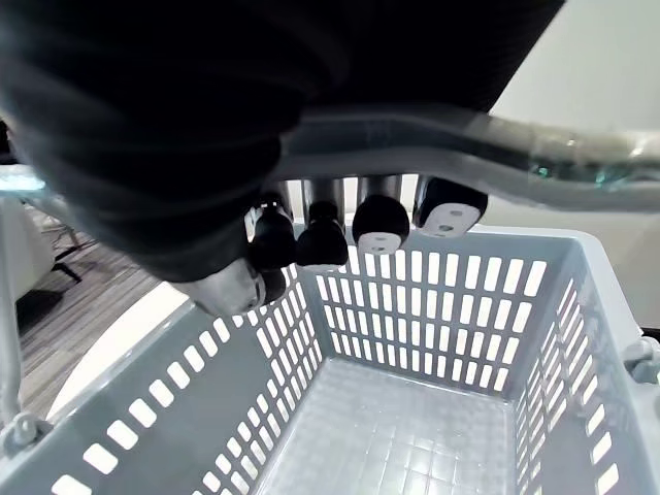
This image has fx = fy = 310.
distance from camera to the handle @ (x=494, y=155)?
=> 7.2 centimeters.
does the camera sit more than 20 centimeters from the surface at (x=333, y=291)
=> Yes.
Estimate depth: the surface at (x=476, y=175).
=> 7.5 centimeters.
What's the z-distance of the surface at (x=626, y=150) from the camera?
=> 6.7 centimeters.
